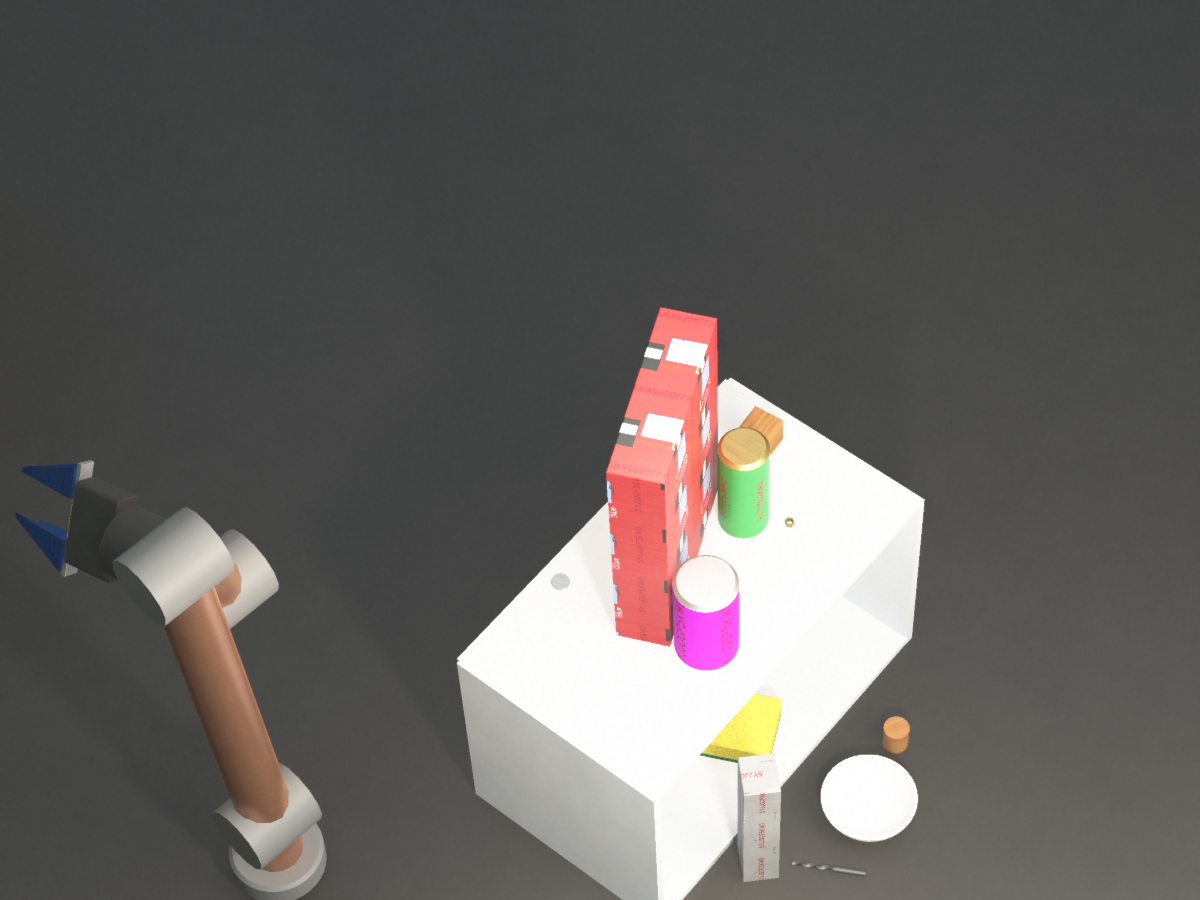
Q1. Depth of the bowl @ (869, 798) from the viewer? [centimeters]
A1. 335 centimetres

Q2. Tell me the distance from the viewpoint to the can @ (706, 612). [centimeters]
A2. 303 centimetres

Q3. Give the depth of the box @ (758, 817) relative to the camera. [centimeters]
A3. 318 centimetres

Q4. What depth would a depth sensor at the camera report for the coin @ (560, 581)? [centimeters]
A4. 319 centimetres

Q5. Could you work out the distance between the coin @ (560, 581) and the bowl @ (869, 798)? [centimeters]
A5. 44 centimetres

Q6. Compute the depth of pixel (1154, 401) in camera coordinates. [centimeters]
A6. 364 centimetres

